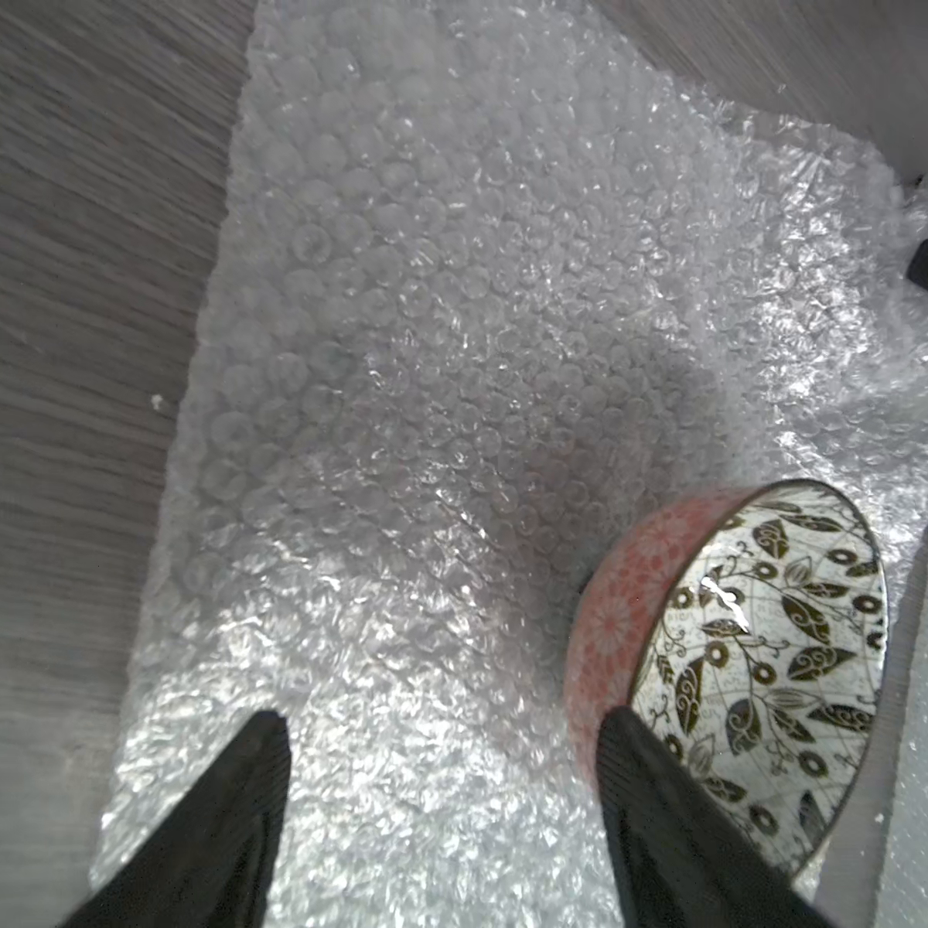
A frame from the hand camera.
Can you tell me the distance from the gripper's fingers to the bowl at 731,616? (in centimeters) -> The fingertips are 14.8 cm from the bowl at 731,616.
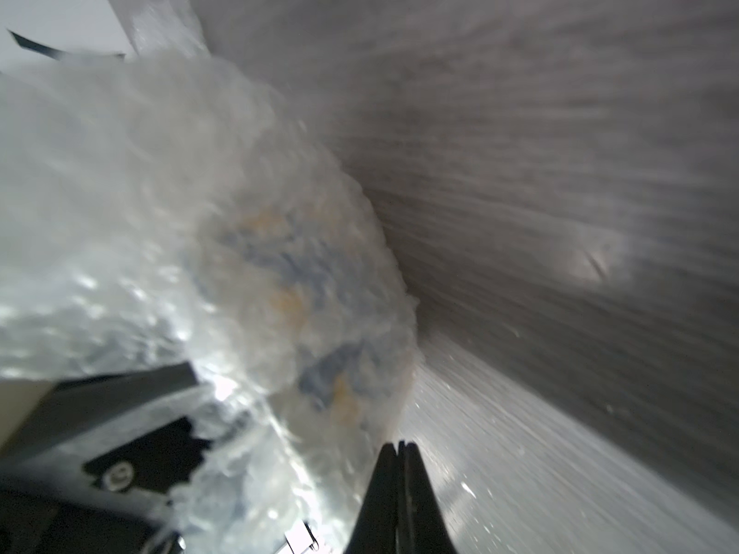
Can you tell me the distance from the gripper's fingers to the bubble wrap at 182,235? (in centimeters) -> The fingertips are 8.1 cm from the bubble wrap at 182,235.
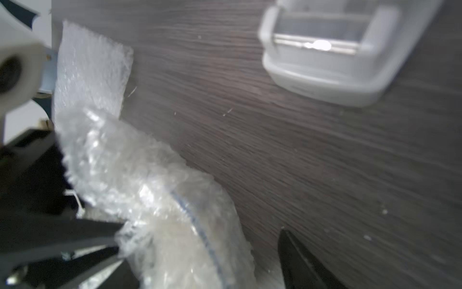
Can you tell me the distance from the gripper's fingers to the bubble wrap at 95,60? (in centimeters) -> The fingertips are 28.1 cm from the bubble wrap at 95,60.
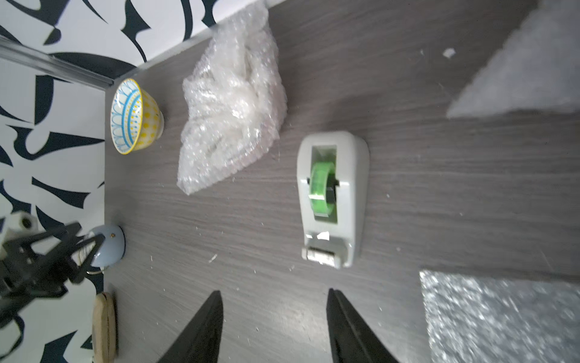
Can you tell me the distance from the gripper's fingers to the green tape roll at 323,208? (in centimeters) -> The fingertips are 9.1 cm from the green tape roll at 323,208.
